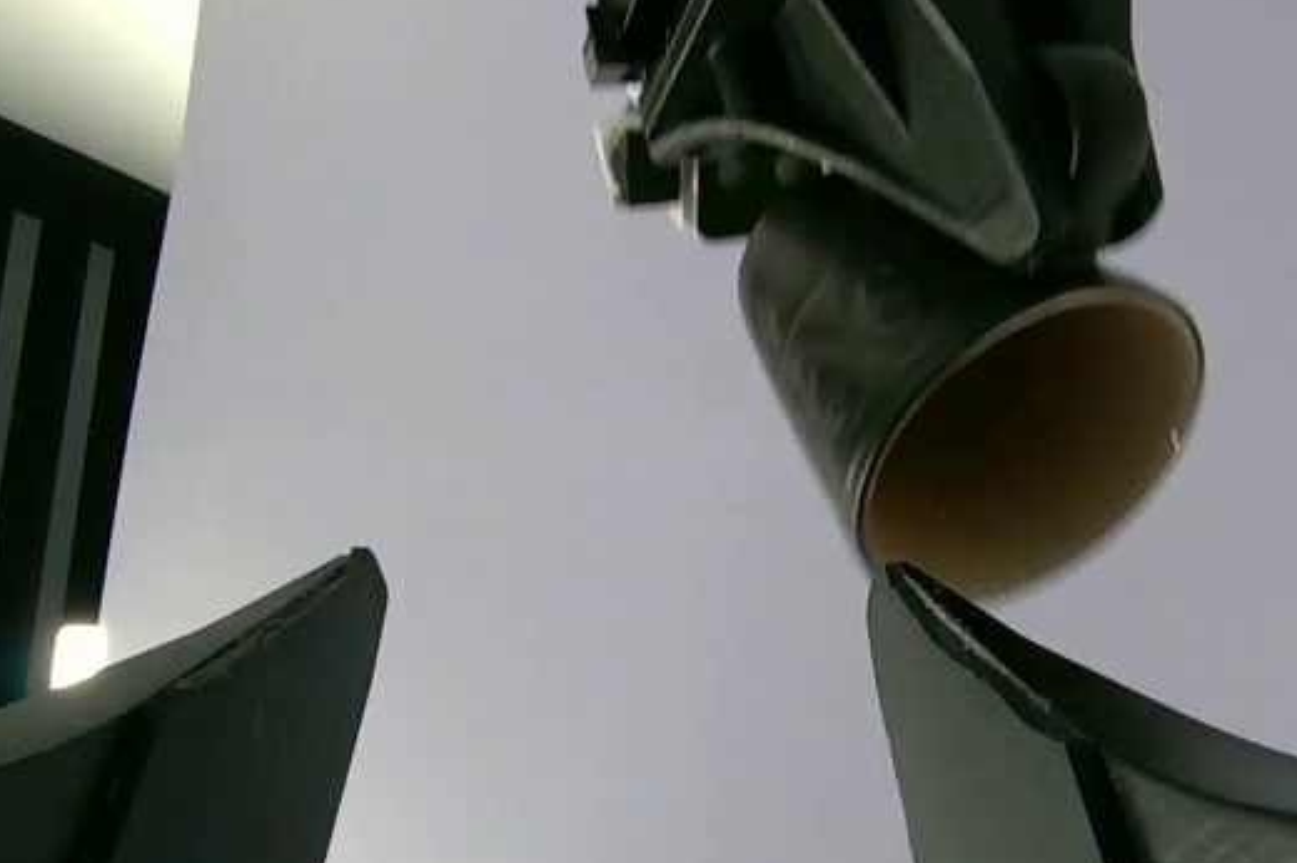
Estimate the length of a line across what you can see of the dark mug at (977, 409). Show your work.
Actual size ≈ 8.1 cm
Edge pixels: (754, 344), (1168, 465)
Size in pixels = √((1168 − 754)² + (465 − 344)²) = 431 px
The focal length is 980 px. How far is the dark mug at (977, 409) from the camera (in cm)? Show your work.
Depth = focal length × actual size ÷ size in pixels = 980 × 8.1 ÷ 431 = 18.4 cm
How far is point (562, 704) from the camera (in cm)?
76.7
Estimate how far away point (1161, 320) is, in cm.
15.7
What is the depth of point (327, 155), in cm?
100.2
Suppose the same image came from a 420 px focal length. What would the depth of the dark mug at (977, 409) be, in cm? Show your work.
Depth = focal length × actual size ÷ size in pixels = 420 × 8.1 ÷ 431 = 7.9 cm
